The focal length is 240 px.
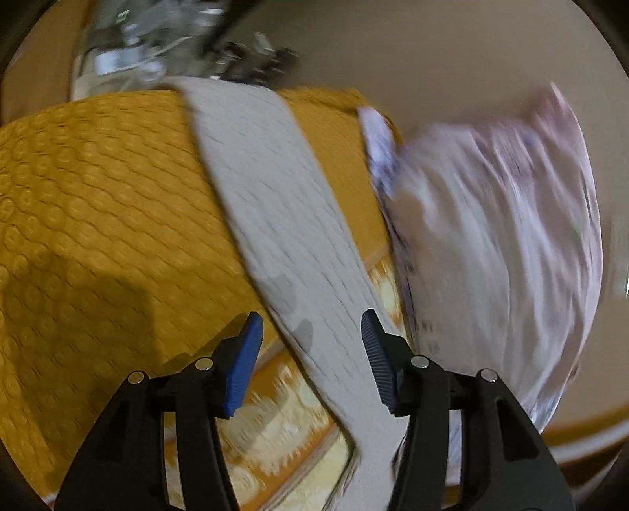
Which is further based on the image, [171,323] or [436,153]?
[436,153]

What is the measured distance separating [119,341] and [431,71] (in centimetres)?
60.6

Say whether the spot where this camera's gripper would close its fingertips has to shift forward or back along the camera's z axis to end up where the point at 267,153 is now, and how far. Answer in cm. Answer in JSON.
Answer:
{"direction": "forward", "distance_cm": 3.1}

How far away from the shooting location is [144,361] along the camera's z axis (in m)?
0.086

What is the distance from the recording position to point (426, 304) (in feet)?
0.945

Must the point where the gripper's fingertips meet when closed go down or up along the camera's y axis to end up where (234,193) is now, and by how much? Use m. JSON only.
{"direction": "up", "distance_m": 0.071}

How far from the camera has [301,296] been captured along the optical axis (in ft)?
0.519

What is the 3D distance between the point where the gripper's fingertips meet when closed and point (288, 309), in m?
0.023

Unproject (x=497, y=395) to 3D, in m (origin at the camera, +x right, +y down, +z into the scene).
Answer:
(0.059, 0.045, 0.051)

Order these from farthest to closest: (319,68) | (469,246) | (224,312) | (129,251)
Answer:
(319,68) > (469,246) > (224,312) > (129,251)

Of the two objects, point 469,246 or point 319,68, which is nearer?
point 469,246

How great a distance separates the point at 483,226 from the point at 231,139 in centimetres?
28.8

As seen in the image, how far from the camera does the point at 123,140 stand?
89 millimetres

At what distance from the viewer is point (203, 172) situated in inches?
5.00

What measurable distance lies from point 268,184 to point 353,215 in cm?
11.5

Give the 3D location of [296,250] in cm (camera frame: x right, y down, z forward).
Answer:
(-1.1, -0.3, 16.3)

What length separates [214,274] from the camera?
0.124m

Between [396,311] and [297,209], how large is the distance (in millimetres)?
194

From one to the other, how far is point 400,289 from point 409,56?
1.596ft

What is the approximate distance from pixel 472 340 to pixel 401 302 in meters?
0.114

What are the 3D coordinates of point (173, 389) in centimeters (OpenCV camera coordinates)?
(-4.8, 4.6, 6.4)

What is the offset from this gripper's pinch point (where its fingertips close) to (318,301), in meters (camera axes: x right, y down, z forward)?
(0.004, -0.003, 0.036)

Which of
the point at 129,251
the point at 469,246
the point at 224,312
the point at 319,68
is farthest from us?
the point at 319,68

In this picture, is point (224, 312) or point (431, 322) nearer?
point (224, 312)

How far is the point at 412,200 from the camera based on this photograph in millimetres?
287

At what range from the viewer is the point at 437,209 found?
272mm

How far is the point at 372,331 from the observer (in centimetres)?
10.2
